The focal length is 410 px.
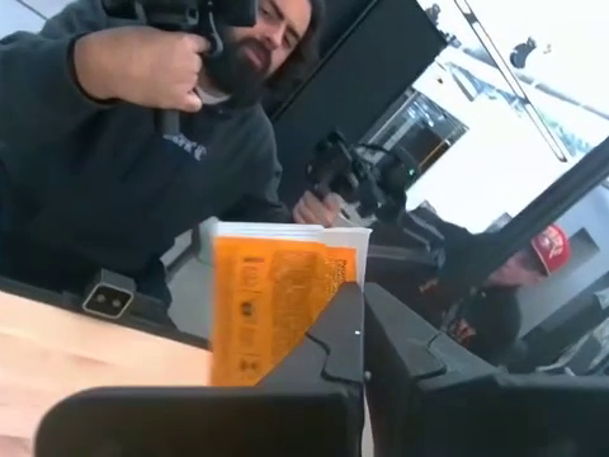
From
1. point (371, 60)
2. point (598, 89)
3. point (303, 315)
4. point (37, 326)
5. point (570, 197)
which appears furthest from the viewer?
point (598, 89)

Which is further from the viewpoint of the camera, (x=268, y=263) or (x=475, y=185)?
(x=475, y=185)

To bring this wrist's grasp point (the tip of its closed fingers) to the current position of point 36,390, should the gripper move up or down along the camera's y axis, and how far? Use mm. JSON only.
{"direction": "down", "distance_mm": 131}

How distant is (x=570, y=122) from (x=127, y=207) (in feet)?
14.915

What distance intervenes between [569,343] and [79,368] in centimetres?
531.3

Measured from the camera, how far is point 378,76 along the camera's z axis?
2.264m

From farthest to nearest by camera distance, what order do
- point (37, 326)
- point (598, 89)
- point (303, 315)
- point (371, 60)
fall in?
1. point (598, 89)
2. point (371, 60)
3. point (37, 326)
4. point (303, 315)

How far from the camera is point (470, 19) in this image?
4.001 metres

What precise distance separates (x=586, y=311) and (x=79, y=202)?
5278 millimetres

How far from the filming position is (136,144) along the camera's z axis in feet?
2.000

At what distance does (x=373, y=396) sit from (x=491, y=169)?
476.1cm

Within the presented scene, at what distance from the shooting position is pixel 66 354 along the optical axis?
0.434 metres

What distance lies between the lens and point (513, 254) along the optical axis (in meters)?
0.610

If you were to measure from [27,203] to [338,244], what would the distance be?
2.216ft

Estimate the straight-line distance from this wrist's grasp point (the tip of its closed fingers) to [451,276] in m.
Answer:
0.582

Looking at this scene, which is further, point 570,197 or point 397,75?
point 397,75

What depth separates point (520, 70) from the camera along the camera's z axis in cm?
405.7

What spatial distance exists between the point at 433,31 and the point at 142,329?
7.314 ft

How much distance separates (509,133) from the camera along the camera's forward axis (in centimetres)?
429.6

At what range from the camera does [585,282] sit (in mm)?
4511

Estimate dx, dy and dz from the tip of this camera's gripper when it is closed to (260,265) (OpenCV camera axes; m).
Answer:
(-0.028, -0.008, 0.015)

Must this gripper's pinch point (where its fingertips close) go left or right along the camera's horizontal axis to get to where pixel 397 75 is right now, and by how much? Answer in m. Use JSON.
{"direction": "right", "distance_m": 0.508}

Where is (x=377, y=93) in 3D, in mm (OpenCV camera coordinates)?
(415, -762, 2310)

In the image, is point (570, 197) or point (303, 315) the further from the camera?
point (570, 197)

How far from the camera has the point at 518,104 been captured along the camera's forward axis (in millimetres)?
4232

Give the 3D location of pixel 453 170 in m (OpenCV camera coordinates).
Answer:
(1.660, -0.640, 4.505)

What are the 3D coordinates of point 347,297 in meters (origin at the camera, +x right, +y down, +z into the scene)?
(0.010, 0.016, 0.093)
